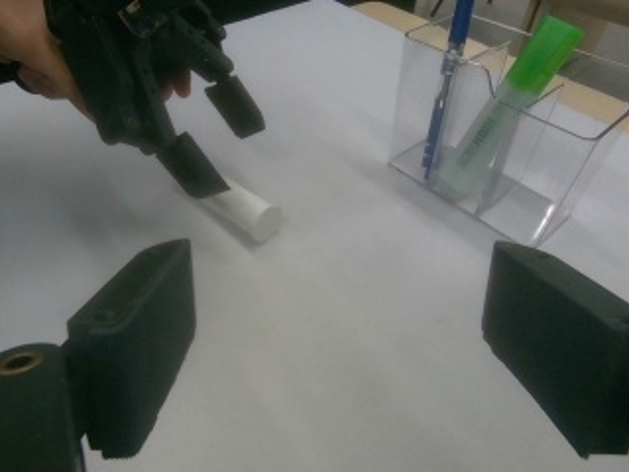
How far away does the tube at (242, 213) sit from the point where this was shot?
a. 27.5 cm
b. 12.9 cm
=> a
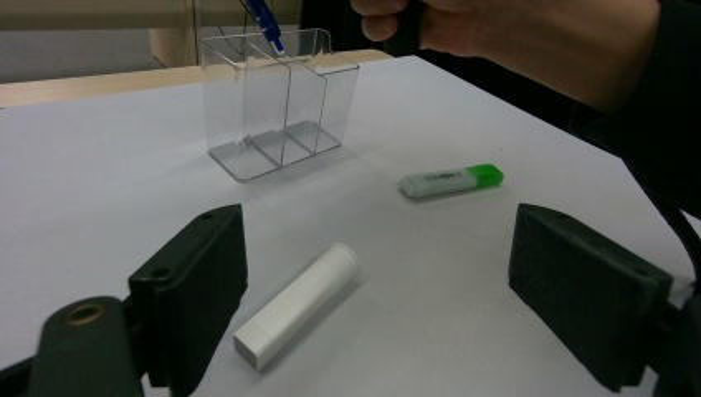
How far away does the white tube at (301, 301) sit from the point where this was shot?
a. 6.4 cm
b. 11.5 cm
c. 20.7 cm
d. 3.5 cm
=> c
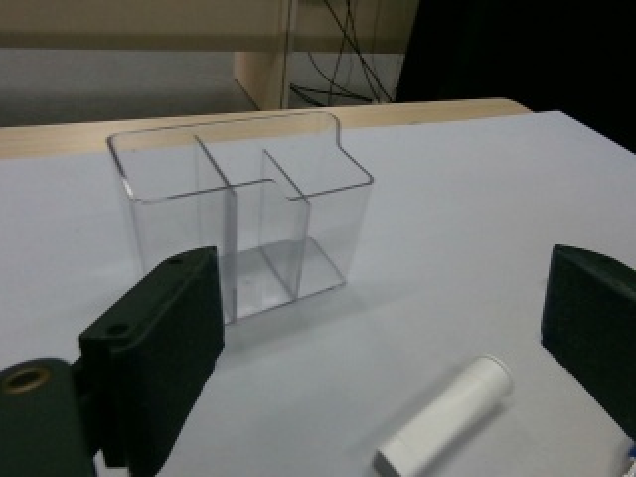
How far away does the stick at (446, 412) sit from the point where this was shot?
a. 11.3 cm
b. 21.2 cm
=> b
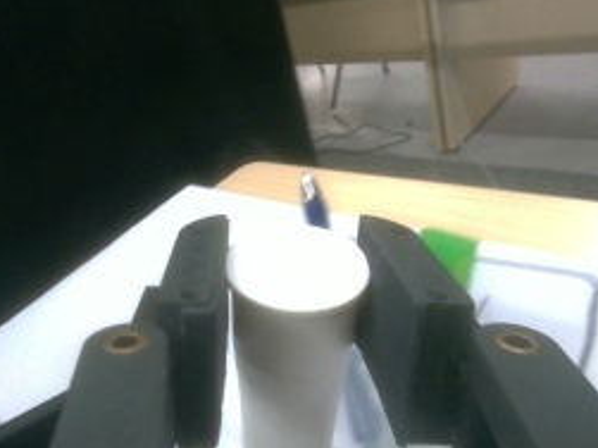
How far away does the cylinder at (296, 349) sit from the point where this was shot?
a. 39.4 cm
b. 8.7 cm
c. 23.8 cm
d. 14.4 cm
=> b
